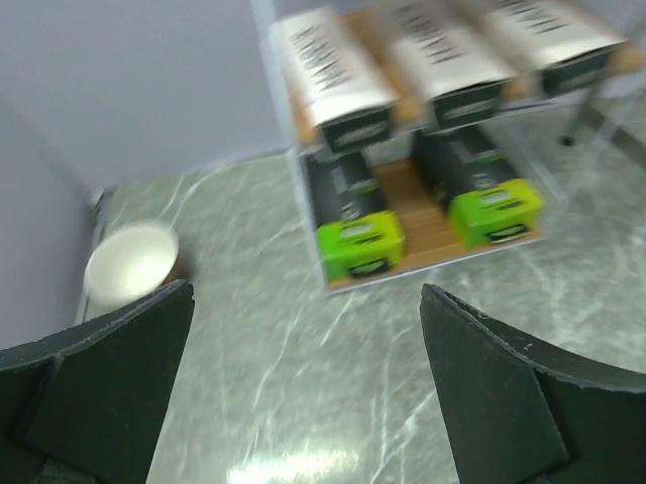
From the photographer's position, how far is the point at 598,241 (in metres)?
0.512

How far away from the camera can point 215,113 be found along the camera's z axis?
59.3 cm

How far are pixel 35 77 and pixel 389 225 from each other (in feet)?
1.593

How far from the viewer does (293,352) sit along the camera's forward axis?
1.546 feet

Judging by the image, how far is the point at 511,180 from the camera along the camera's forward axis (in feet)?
1.635

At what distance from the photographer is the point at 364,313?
49.0 cm

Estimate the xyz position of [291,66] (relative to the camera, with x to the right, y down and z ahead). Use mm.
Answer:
(-25, -144, 317)

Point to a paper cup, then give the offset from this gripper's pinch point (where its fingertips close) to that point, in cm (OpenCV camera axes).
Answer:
[132, 264], offset (-25.3, 1.0, 38.9)

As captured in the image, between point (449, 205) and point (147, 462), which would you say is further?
point (449, 205)

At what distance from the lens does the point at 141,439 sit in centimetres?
10.8

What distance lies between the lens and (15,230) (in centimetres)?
48.7

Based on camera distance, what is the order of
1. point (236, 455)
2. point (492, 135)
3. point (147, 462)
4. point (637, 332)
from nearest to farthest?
point (147, 462) < point (236, 455) < point (637, 332) < point (492, 135)

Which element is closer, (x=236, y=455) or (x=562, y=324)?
(x=236, y=455)

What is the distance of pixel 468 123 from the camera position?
0.292 m

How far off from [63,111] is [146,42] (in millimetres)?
163

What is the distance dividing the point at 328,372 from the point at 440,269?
0.641 feet

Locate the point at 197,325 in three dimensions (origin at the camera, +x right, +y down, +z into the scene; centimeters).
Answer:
(-15.9, 10.3, 50.4)

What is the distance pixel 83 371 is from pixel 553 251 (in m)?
0.555
